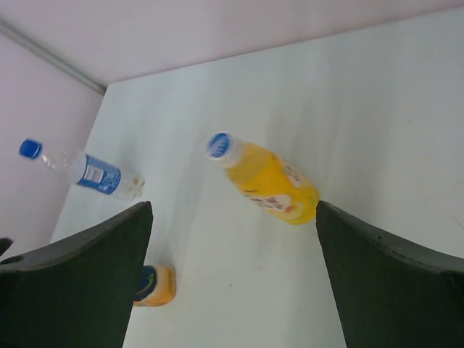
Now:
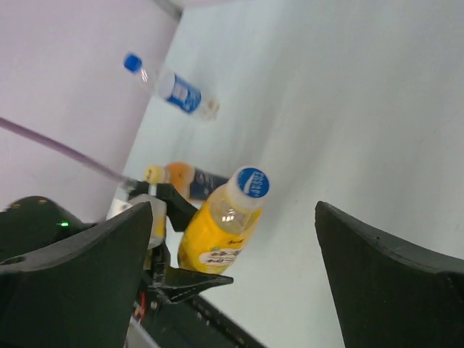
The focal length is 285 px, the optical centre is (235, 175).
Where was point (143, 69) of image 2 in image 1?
[43, 155]
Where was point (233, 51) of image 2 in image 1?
[156, 124]
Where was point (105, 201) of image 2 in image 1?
hidden
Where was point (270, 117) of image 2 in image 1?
[195, 190]
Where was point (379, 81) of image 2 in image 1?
[295, 146]
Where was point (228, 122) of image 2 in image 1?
[154, 199]
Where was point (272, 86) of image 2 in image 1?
[195, 157]
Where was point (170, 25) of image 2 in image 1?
[94, 101]
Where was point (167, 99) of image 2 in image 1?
[78, 183]
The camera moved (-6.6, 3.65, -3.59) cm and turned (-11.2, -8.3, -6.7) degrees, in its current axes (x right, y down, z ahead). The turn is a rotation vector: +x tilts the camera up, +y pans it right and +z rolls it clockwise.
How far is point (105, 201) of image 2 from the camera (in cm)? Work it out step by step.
In image 1: hidden, so can't triangulate
Depth ≈ 92.1 cm
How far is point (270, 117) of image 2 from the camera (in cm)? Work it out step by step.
In image 1: (195, 190)
Lens distortion: small
Without the rotation = (195, 190) rotated by (11.2, 8.3, 6.7) degrees = (238, 132)
Shift in x = 238 - 270 = -32 px
Pixels from centre = 238 - 235 = 3 px
Depth = (focal length · move right - pixels from centre · move ahead) / shift = (285 · (-6.6) - 3 · (-3.59)) / (-32) = (-1881 - (-10.77)) / (-32) = -1870.23 / (-32) = 58.4 cm
